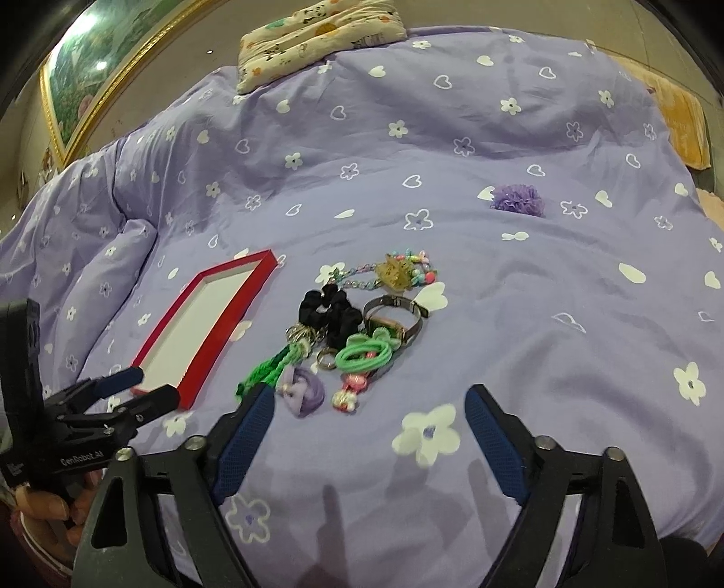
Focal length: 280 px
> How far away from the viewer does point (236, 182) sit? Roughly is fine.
Seen from the camera, point (236, 182) lies at a depth of 0.59 m.
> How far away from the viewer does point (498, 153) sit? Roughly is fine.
Seen from the camera, point (498, 153) lies at a depth of 0.43 m.
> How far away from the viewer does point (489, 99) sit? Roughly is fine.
Seen from the camera, point (489, 99) lies at a depth of 0.39 m.
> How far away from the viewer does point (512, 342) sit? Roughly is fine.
Seen from the camera, point (512, 342) lies at a depth of 0.19 m.
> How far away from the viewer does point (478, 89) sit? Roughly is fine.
Seen from the camera, point (478, 89) lies at a depth of 0.39 m.
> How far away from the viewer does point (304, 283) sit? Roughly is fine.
Seen from the camera, point (304, 283) lies at a depth of 0.37 m.
